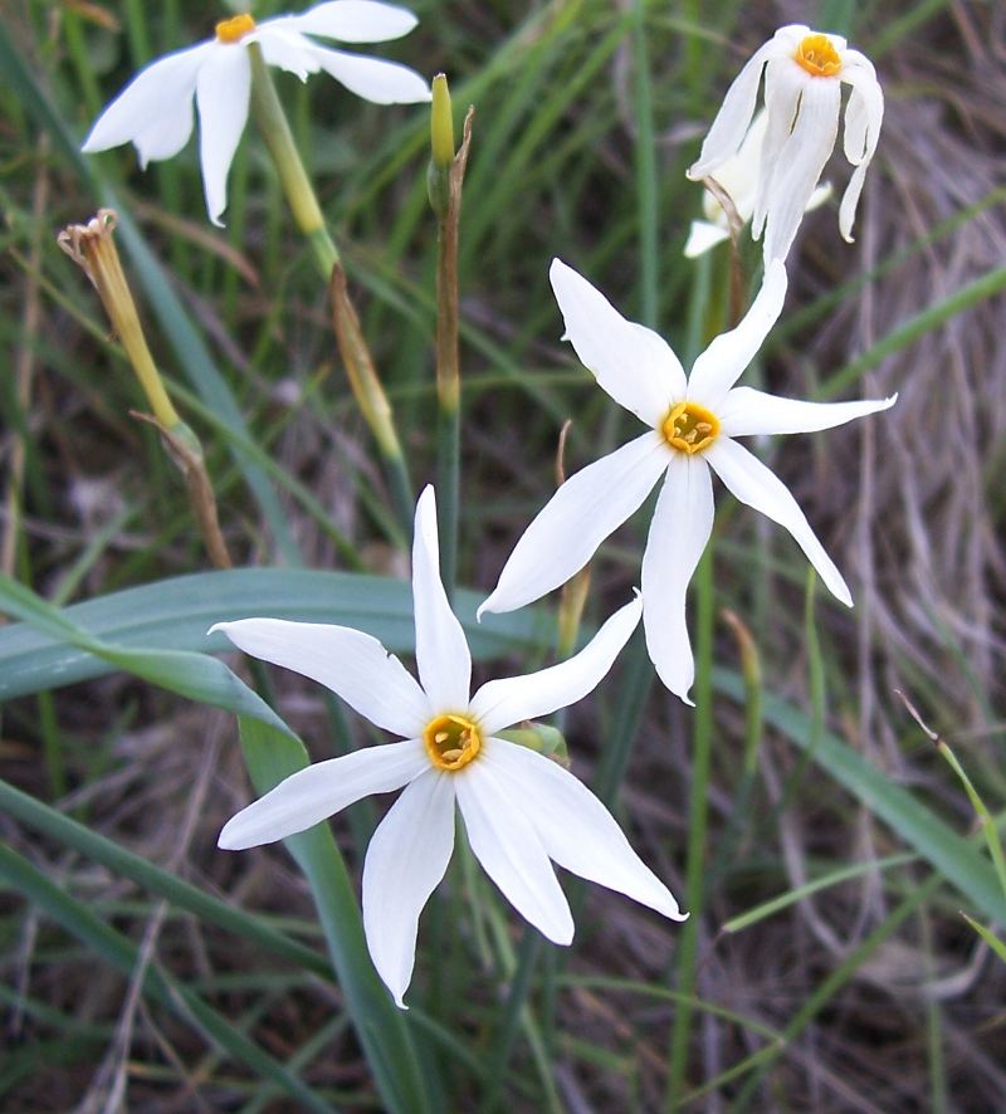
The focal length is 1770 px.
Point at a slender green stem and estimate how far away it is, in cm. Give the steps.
Pixel: (694, 830)
Edges: (674, 1107), (709, 543)
Apparent size = sqrt((709 - 674)**2 + (1107 - 543)**2) = 565 px
Physical size ~ 4.8 cm
Depth = focal length * physical size / apparent size = 1770 * 4.8 / 565 = 15.0 cm
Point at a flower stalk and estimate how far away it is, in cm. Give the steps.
Pixel: (447, 308)
Edges: (443, 74), (450, 591)
Apparent size = sqrt((450 - 443)**2 + (591 - 74)**2) = 517 px
Physical size ~ 3.7 cm
Depth = focal length * physical size / apparent size = 1770 * 3.7 / 517 = 12.7 cm
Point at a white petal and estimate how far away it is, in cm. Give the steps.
Pixel: (675, 568)
Edges: (665, 684), (685, 455)
Apparent size = sqrt((685 - 665)**2 + (684 - 455)**2) = 230 px
Physical size ~ 1.6 cm
Depth = focal length * physical size / apparent size = 1770 * 1.6 / 230 = 12.3 cm
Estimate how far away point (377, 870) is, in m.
0.119
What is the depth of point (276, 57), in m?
0.136
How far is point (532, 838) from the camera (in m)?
0.118
